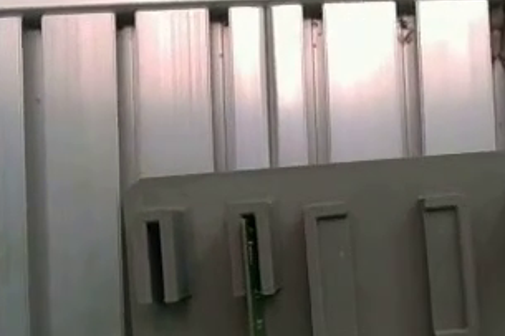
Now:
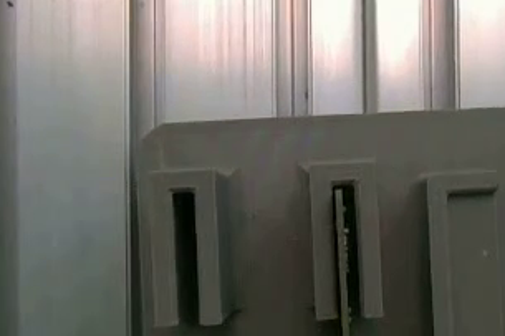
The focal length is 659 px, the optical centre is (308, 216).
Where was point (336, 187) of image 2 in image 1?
[243, 217]
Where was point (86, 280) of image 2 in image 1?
[94, 279]
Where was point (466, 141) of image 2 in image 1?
[332, 183]
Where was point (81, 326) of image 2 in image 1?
[91, 309]
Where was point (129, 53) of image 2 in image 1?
[117, 132]
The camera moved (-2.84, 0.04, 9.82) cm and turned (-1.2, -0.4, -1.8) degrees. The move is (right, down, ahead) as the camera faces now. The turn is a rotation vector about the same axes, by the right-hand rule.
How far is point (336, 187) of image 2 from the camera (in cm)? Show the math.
In image 1: (243, 217)
Lens distortion: small
Corrected for the turn = (243, 217) rotated by (1.2, 0.4, 1.8) degrees = (248, 201)
Shift in x = 248 - 336 = -88 px
Pixels from centre = 248 - 308 = -60 px
Depth = (focal length * move right - pixels from centre * move ahead) / shift = (659 * (-2.84) - (-60) * 9.82) / (-88) = (-1871.56 - (-589.2)) / (-88) = -1282.36 / (-88) = 14.6 cm
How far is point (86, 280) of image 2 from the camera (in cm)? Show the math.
In image 1: (94, 279)
Lens distortion: small
Corrected for the turn = (94, 279) rotated by (1.2, 0.4, 1.8) degrees = (98, 258)
Shift in y = 258 - 280 = -22 px
Pixels from centre = 258 - 216 = 42 px
Depth = (focal length * move down - pixels from centre * move ahead) / shift = (659 * 0.04 - 42 * 9.82) / (-22) = (26.36 - 412.44) / (-22) = -386.08 / (-22) = 17.5 cm
